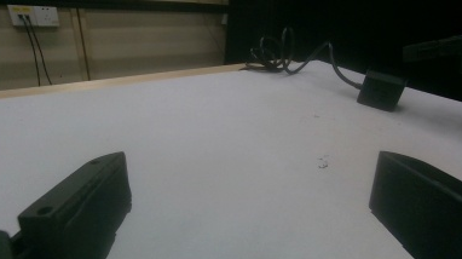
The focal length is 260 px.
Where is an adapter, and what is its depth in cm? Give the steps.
Pixel: (382, 90)
Opposite edges: (376, 108), (386, 74)
Span in the image = sqrt((386 - 376)^2 + (108 - 74)^2) = 35 px
Real span ≈ 5.4 cm
Distance from the camera = focal length * real span / span in the image = 260 * 5.4 / 35 = 40.1 cm
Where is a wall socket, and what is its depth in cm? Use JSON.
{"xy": [33, 15], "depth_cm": 110.7}
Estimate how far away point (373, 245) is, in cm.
18.7
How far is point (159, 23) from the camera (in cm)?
148.9
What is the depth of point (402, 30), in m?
0.763
